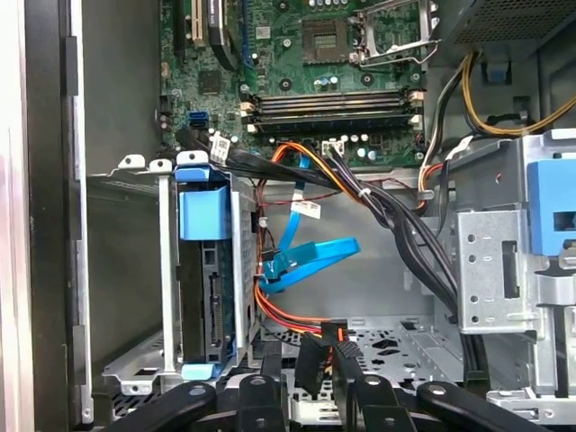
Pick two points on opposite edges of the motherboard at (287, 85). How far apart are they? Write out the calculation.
True size: about 24.1 cm
Opposite edges: (162, 85), (421, 85)
Size in the image = 421 - 162 = 259 px
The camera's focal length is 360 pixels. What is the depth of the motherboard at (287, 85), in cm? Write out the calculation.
Depth = focal length * true size / size in the image = 360 * 24.1 / 259 = 33.5 cm
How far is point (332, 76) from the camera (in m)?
0.326
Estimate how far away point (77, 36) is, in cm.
18.8
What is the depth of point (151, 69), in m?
0.320
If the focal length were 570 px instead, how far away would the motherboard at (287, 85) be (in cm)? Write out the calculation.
Depth = focal length * true size / size in the image = 570 * 24.1 / 259 = 53.0 cm
